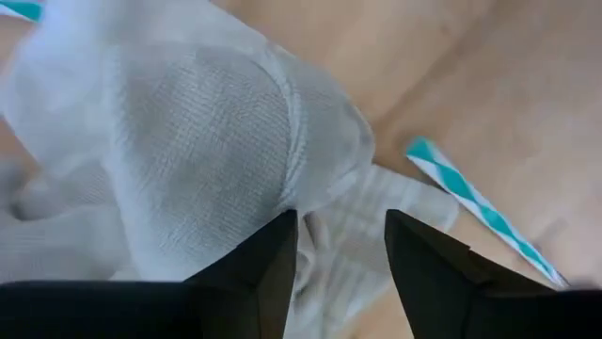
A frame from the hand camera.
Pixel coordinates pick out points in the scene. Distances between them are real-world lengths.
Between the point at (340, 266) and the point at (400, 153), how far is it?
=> approx. 3.2 inches
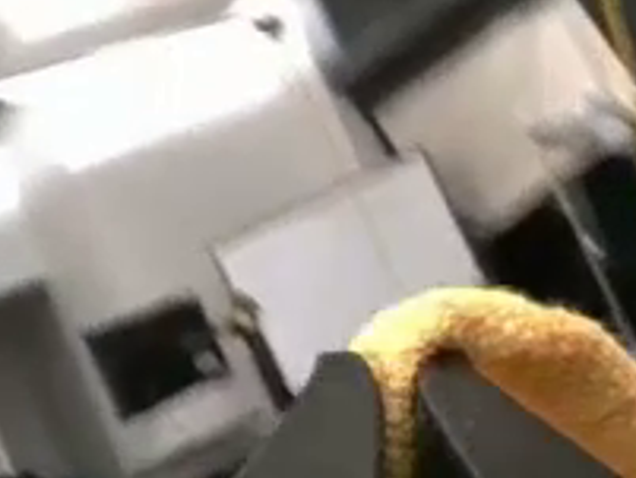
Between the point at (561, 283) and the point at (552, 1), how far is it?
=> approx. 49.3 inches
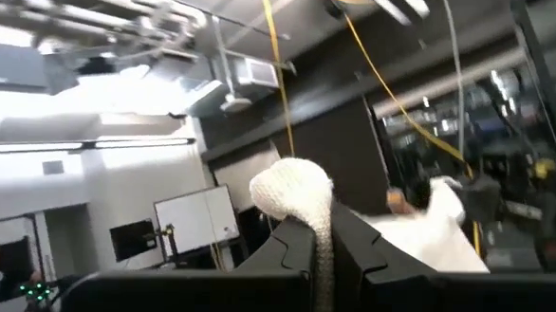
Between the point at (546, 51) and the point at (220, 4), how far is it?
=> approx. 107.0 inches
